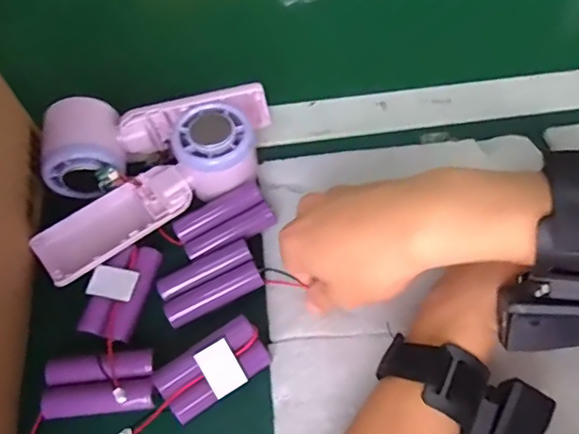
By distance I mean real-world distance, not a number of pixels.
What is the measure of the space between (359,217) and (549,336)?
0.353 feet

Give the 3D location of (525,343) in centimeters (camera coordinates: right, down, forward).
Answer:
(11.5, 6.2, 26.6)

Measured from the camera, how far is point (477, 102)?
0.45 meters

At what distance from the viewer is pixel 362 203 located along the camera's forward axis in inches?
10.89

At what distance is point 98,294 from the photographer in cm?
37.1

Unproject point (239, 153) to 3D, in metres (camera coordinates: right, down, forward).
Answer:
(-0.035, -0.044, 0.392)

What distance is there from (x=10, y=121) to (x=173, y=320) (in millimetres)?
170

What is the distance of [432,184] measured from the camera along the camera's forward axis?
0.26m

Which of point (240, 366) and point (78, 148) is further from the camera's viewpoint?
point (78, 148)

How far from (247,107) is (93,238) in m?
0.15

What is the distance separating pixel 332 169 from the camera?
418 mm

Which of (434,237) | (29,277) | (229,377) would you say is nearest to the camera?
(434,237)

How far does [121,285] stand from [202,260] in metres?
0.06

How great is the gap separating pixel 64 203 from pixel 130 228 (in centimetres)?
7.1

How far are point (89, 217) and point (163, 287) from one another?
2.87 inches

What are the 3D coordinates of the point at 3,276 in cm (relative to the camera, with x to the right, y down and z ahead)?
(-16.8, 3.5, 33.3)

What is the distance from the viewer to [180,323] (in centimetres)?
36.8

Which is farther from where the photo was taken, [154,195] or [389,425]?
[154,195]

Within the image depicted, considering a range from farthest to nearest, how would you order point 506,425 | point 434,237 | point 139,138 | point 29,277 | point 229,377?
point 139,138 → point 29,277 → point 229,377 → point 506,425 → point 434,237

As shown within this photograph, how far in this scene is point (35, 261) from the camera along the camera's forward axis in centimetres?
38.2

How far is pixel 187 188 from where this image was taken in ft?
1.30

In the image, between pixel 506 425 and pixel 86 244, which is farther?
pixel 86 244

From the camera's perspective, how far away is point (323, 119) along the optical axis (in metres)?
0.45
